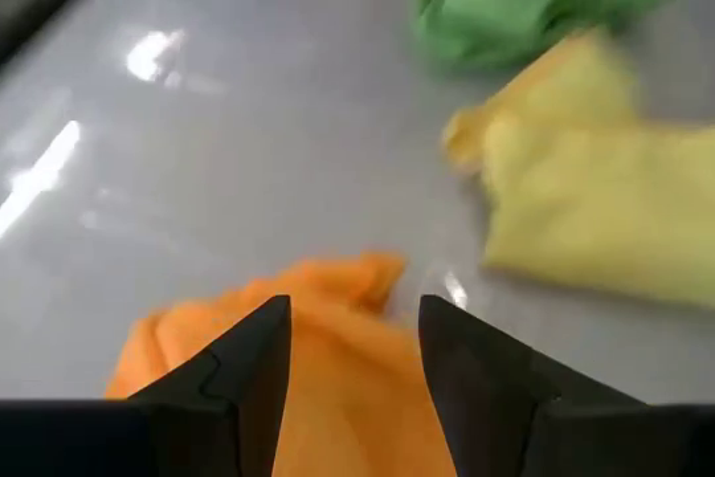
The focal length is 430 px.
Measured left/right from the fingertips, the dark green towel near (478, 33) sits 0.099 meters to the right.
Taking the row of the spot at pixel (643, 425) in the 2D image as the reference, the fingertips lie above it.
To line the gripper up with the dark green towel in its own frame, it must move 0.090 meters up.
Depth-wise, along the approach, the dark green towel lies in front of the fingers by 0.231 meters.
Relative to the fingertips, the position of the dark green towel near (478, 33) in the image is higher.
